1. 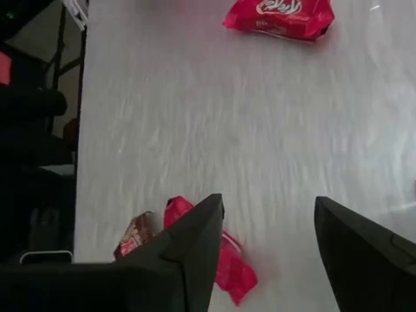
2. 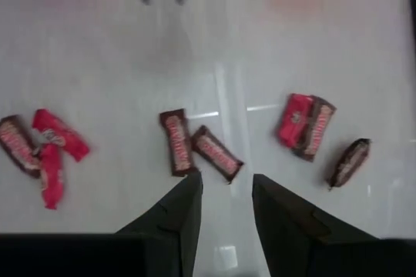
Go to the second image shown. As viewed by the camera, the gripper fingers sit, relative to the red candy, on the right.
